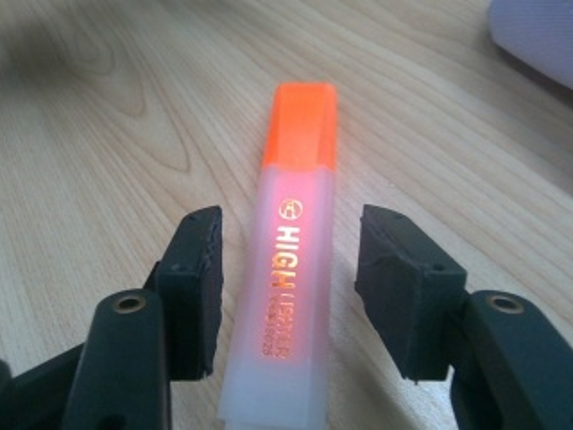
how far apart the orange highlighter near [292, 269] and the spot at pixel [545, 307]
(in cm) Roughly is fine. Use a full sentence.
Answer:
The Euclidean distance from the orange highlighter near [292, 269] to the spot at pixel [545, 307] measures 7 centimeters.
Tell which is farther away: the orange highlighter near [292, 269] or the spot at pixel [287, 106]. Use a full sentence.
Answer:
Between the spot at pixel [287, 106] and the orange highlighter near [292, 269], the one that lies farther from the camera is the spot at pixel [287, 106].
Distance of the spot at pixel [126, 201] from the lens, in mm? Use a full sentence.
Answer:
Looking through the camera, the spot at pixel [126, 201] is about 136 millimeters away.
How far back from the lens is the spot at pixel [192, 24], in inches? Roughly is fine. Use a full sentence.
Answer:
The depth of the spot at pixel [192, 24] is 7 inches.
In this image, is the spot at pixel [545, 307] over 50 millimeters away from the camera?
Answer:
Yes.
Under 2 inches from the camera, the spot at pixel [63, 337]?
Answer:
No.
